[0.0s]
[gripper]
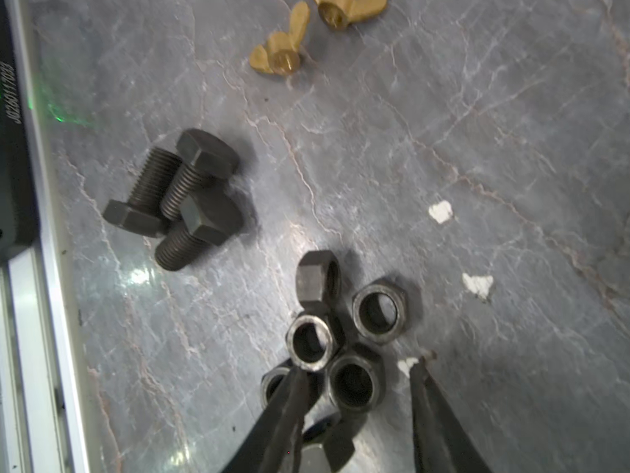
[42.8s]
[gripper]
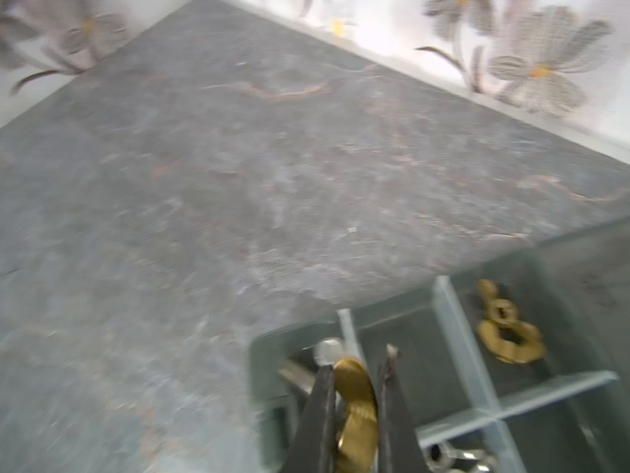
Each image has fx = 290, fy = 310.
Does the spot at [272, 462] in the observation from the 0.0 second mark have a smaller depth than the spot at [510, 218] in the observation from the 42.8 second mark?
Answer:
yes
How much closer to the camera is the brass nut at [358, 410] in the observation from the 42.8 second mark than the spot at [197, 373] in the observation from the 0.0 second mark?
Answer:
7.1 centimeters
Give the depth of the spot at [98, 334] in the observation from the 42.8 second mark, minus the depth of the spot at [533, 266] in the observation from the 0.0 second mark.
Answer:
18.5 centimeters
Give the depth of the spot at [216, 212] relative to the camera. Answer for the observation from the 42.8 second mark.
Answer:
roughly 31.2 centimeters
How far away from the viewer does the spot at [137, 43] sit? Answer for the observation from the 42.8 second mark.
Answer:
roughly 50.7 centimeters
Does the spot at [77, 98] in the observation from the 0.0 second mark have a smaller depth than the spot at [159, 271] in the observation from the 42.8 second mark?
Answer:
yes
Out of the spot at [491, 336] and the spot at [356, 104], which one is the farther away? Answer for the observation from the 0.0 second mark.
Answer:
the spot at [356, 104]
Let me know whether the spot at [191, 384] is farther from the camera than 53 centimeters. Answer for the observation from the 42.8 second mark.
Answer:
no
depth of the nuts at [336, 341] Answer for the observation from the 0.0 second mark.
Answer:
roughly 11.4 centimeters
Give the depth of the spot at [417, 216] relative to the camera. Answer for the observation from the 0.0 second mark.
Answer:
roughly 11.5 centimeters
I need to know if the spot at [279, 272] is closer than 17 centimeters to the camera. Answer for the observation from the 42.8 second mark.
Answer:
no
